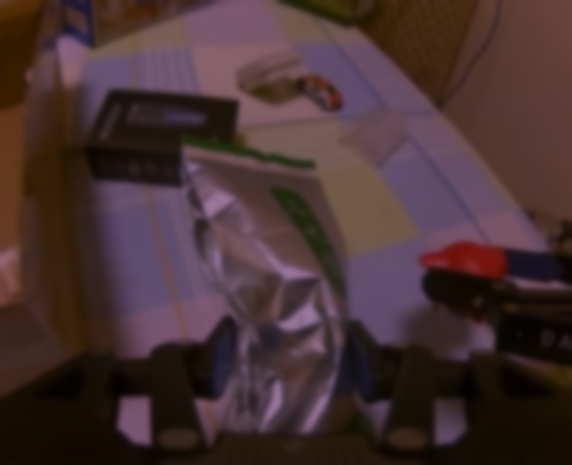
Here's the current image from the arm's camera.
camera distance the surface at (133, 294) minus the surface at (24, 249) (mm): 131
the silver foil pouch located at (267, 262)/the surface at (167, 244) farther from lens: surface at (167, 244)
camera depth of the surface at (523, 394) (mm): 72
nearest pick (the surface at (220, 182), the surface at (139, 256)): surface at (220, 182)
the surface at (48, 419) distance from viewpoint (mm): 57
